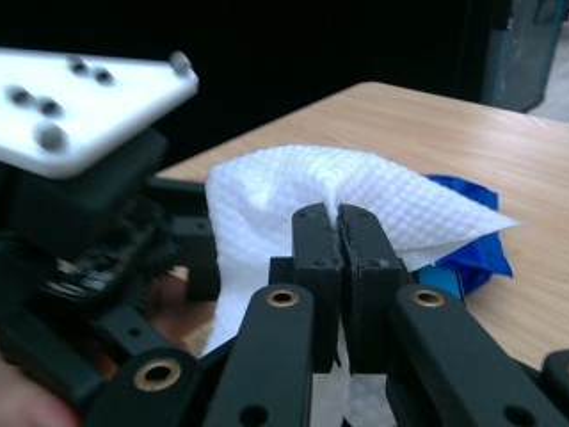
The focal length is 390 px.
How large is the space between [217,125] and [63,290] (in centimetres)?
95.1

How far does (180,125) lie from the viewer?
0.947m

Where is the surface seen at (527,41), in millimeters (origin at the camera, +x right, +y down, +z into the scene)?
(979, -692, 1508)

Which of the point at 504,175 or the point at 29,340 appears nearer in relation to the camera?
the point at 29,340

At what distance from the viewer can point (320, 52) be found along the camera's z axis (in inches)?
49.49

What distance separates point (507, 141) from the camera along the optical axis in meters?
0.427

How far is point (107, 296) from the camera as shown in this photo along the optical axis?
121 mm

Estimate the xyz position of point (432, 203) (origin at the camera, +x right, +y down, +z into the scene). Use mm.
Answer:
(45, -3, 115)

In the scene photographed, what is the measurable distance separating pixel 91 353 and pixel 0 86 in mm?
85

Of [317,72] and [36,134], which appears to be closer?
[36,134]

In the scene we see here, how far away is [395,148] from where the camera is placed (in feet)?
1.476

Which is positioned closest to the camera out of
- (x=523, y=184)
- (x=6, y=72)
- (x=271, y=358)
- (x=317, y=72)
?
(x=271, y=358)

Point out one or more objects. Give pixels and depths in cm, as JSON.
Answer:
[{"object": "white dimpled wipe", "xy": [280, 191], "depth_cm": 11.5}]

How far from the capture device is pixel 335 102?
0.593 meters

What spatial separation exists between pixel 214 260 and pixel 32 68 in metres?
0.089

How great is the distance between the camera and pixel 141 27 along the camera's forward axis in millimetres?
837

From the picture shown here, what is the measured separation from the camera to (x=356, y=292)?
7.6cm
